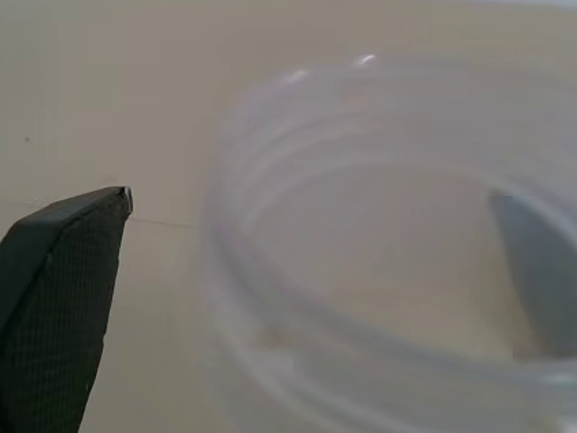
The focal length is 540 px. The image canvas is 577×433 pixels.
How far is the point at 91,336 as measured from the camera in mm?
82

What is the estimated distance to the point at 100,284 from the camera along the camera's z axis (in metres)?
0.087

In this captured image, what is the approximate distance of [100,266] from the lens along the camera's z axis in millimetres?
87

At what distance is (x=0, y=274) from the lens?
0.213 feet

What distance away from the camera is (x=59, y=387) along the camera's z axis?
0.071m

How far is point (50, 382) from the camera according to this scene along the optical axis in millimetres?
69

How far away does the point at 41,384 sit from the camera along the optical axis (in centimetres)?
6.6

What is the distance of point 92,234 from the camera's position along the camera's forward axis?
0.081 m

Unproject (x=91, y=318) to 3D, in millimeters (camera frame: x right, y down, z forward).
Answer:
(-30, 15, 82)

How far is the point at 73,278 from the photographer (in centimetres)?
7.5
